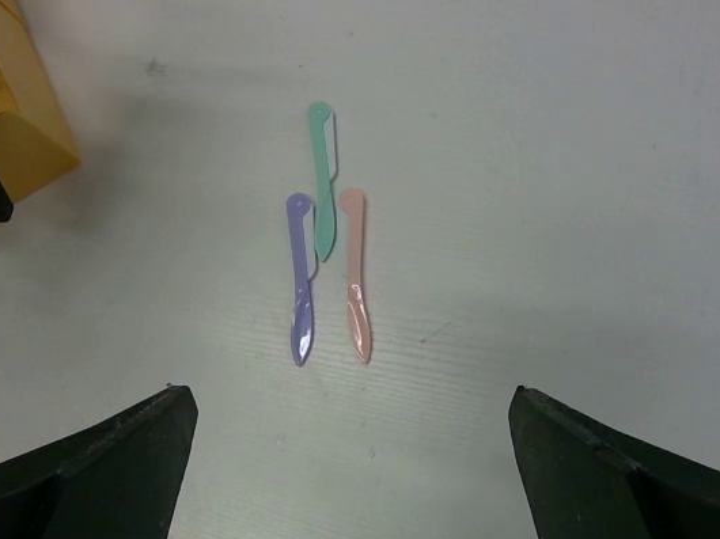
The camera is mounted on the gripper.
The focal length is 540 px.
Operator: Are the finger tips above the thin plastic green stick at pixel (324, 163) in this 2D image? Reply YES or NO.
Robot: NO
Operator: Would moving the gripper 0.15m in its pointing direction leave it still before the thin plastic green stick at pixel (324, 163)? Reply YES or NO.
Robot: YES
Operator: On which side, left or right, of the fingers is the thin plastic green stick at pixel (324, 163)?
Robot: left
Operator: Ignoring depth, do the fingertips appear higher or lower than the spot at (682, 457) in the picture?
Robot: higher
